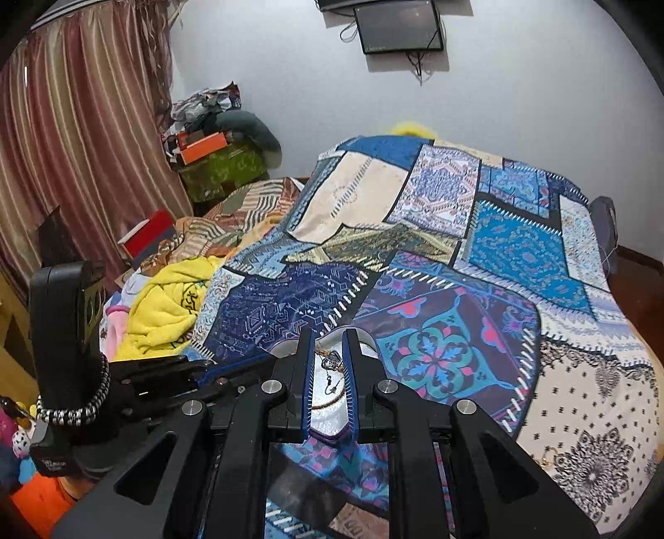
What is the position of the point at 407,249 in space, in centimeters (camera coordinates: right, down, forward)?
(11.4, -3.3, 33.4)

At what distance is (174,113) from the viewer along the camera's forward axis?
49.08 inches

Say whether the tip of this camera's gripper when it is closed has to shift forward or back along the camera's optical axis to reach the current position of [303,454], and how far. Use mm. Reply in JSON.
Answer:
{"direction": "forward", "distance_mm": 41}

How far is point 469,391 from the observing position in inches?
6.93

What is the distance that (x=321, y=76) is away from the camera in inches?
43.99

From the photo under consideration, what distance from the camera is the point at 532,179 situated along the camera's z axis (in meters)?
0.450

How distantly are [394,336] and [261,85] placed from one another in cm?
170.7

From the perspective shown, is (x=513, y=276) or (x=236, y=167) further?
(x=236, y=167)

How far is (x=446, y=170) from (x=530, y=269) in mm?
330

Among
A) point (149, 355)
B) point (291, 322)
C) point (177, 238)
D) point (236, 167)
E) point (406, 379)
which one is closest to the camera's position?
point (406, 379)

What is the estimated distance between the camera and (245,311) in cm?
30.8

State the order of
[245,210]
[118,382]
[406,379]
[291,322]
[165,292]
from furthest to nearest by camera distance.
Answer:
[245,210], [165,292], [291,322], [406,379], [118,382]

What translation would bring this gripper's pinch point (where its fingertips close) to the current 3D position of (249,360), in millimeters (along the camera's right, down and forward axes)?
(-48, 19, 23)

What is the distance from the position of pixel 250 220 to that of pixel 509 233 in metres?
0.834

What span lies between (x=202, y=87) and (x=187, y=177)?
79.3 cm

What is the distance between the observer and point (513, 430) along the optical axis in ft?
0.469

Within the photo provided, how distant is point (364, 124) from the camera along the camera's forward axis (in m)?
1.238

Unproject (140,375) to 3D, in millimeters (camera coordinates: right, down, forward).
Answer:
(-122, 67, 128)

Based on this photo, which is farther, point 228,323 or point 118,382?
point 228,323

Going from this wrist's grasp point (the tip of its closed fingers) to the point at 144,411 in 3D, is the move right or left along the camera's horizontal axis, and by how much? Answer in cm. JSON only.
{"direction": "left", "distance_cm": 9.1}

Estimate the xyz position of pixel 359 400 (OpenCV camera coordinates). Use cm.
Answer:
(1.2, 4.1, 7.5)

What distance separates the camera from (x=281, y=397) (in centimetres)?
7.4

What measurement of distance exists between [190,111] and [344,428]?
179.4 cm

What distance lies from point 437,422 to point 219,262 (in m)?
0.526

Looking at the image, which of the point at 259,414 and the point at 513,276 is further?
the point at 513,276

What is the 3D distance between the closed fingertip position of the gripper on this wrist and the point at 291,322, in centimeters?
14.9

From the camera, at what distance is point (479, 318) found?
0.714 ft
